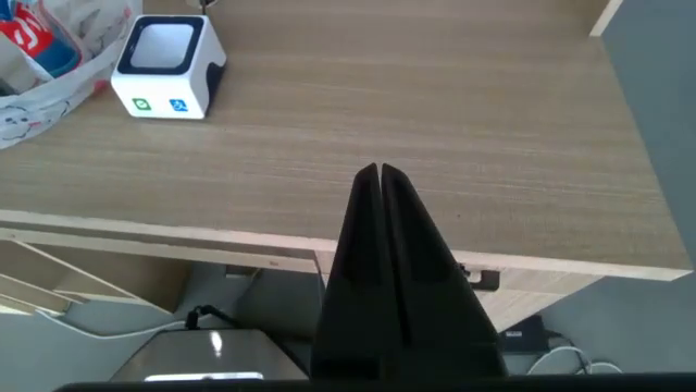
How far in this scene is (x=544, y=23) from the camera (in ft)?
1.737

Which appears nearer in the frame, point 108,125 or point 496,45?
point 108,125

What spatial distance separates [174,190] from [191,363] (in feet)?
2.063

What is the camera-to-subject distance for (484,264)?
0.359 metres

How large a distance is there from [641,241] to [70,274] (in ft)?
4.089

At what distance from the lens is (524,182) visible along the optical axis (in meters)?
0.387

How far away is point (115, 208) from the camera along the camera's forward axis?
0.376m

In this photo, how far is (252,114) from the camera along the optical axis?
0.440 m

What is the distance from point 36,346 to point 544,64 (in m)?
1.403

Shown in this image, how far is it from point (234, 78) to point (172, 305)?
81.2 cm

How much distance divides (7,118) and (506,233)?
1.757ft

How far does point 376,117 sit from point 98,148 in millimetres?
335

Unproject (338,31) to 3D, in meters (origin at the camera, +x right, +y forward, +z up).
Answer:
(-0.015, 0.526, 0.242)

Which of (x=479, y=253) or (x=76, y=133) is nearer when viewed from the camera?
(x=479, y=253)

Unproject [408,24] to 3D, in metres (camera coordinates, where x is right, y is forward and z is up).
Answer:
(0.090, 0.531, 0.255)

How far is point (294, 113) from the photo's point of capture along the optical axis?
17.30 inches

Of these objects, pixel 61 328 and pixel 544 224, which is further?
pixel 61 328

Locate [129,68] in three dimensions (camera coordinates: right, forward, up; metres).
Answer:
(-0.248, 0.399, 0.143)

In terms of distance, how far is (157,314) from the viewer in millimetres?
1032

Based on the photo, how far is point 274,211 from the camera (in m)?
0.370

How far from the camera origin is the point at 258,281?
1063 mm

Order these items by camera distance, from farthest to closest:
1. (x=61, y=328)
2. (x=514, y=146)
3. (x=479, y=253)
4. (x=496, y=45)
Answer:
(x=61, y=328) > (x=496, y=45) > (x=514, y=146) > (x=479, y=253)

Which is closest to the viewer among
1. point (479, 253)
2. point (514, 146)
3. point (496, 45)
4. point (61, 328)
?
point (479, 253)
